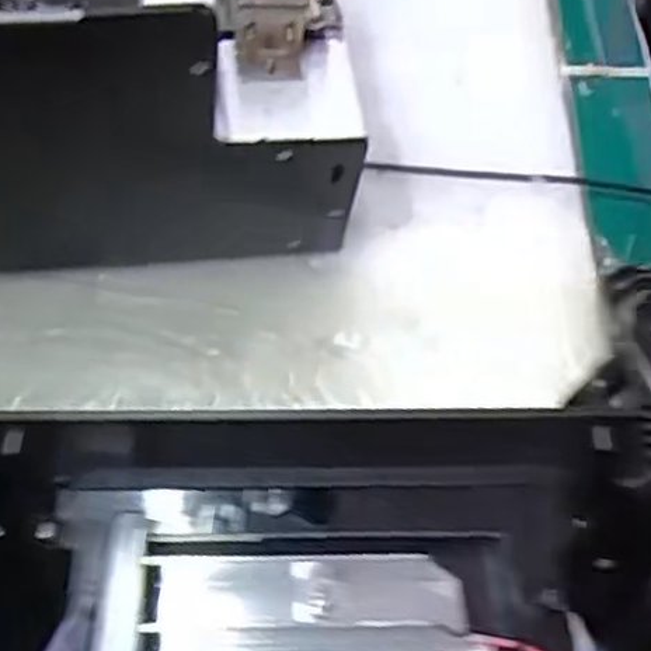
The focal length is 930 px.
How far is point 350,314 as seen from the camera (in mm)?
376

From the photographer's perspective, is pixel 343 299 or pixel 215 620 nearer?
pixel 215 620

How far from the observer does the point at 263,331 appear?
371 mm

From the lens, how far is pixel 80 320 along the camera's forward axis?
1.194 feet

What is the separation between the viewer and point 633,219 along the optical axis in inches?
16.61

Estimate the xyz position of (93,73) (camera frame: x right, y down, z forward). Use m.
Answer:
(-0.071, -0.078, 0.276)

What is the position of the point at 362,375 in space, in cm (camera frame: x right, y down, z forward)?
(1.4, 1.9, 36.3)

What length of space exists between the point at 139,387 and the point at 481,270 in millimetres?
148

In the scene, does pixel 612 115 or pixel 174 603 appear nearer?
pixel 174 603

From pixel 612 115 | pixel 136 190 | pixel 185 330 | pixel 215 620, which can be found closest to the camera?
pixel 215 620

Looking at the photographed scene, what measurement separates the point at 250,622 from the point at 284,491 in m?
0.032

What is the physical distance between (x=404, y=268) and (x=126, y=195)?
12.1cm

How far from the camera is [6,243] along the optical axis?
348 millimetres

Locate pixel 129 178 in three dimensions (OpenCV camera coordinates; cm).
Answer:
(-7.0, -5.2, 32.4)

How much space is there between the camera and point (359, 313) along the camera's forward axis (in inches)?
14.82

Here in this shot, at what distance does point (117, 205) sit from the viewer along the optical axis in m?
0.338

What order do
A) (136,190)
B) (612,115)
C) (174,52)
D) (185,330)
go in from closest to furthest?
1. (174,52)
2. (136,190)
3. (185,330)
4. (612,115)

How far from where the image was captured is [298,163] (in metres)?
0.331

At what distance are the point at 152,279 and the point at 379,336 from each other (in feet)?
0.310

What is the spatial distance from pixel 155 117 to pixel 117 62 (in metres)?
0.028

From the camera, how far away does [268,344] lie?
36.9 centimetres

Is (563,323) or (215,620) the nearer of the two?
(215,620)

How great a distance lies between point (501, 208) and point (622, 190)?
0.191ft
